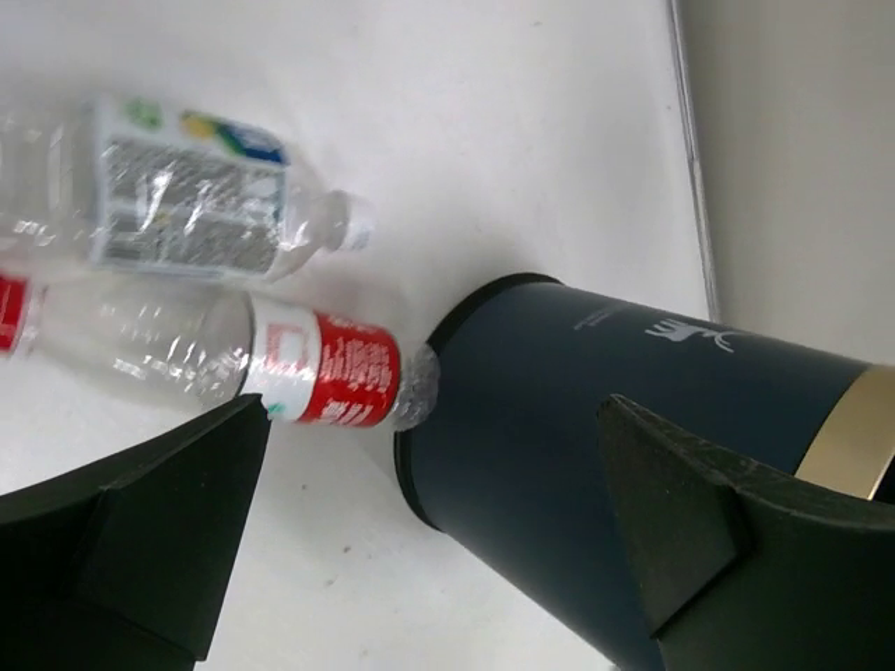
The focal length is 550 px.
(1) Is the red-label bottle at (319, 372) still farther away than 13 cm along the line the tool tip is pointing? (Y/N)
Solution: N.
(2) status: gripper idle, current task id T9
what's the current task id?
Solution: it's T9
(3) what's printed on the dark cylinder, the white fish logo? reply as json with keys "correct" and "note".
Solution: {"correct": false, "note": "the logo isn't a fish, it looks like a four-legged animal with antlers"}
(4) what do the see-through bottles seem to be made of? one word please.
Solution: plastic
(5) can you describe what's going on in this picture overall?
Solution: two clear plastic bottles lie on their sides on a white surface, next to a large dark cylinder with a pale animal logo and a gold-coloured band. two black gripper fingers reach in from the bottom of the view.
(6) How far should you strafe to line up with the red-label bottle at (319, 372) in cm?
Solution: 5.9 cm left.
